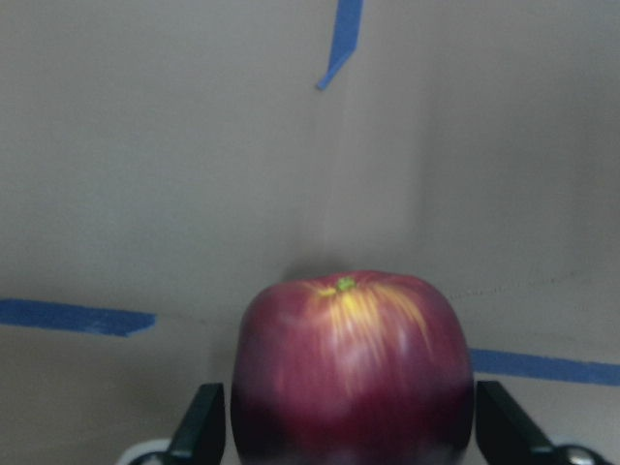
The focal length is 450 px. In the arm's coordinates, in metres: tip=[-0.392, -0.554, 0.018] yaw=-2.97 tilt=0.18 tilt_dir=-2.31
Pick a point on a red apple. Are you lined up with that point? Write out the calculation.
Red apple: at (354, 375)
Going straight down, the gripper lands at: (347, 395)
Gap right in the picture ≈ -0.006 m
Gap up in the picture ≈ 0.019 m
Picture right, in the arm's axes = (cos(yaw), sin(yaw)) = (cos(-2.97), sin(-2.97)) = (-0.985, -0.171)
Picture up, in the arm's axes = (-sin(yaw), cos(yaw)) = (0.171, -0.985)
Move = gap right · picture right + gap up · picture up = -0.006 · (-0.985, -0.171) + 0.019 · (0.171, -0.985) = (0.009, -0.018) m
New position = tip + move = (-0.392, -0.554) + (0.009, -0.018) = (-0.383, -0.572) m
Distance to move = √(0.009² + (-0.018)²) = 0.02012 m
Lined up (within 0.02 m)? 0.02012 ≥ 0.02, so no
